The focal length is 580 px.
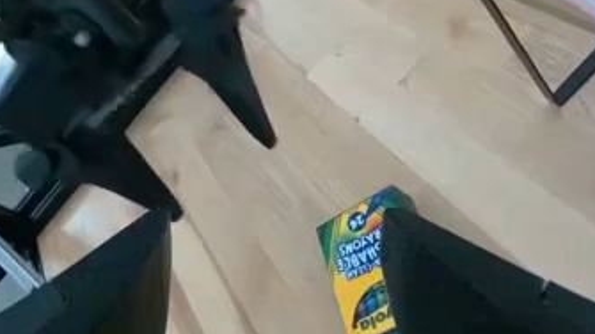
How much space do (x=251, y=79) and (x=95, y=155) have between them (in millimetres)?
105

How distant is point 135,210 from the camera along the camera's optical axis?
0.66m

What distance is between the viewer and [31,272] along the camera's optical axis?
71.3 cm

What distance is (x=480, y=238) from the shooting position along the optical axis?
414 millimetres

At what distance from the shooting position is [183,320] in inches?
21.52

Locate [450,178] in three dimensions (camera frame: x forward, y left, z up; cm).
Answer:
(44.5, -11.1, -0.8)

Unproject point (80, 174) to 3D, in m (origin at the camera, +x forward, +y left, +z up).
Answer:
(0.324, 0.127, -0.005)

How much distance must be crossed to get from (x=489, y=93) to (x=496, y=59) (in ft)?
0.10

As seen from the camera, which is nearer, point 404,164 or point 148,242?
point 148,242

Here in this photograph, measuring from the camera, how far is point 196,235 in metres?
0.59

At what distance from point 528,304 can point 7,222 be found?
795 mm

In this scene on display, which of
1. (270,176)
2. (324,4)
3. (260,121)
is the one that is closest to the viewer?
(260,121)

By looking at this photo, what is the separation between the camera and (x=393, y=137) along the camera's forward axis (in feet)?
1.61

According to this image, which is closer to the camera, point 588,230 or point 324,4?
point 588,230

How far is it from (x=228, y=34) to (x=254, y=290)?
273 millimetres

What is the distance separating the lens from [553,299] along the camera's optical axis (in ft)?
0.25

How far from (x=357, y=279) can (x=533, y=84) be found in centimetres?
19.0

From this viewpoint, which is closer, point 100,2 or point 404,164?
point 100,2

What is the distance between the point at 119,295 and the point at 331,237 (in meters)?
0.39

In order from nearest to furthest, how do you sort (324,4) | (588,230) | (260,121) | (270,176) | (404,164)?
(260,121) → (588,230) → (404,164) → (270,176) → (324,4)

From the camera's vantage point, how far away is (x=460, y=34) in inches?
19.44

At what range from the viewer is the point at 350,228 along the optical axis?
0.44 meters

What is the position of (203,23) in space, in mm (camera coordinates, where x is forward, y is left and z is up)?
(278, 47, 71)
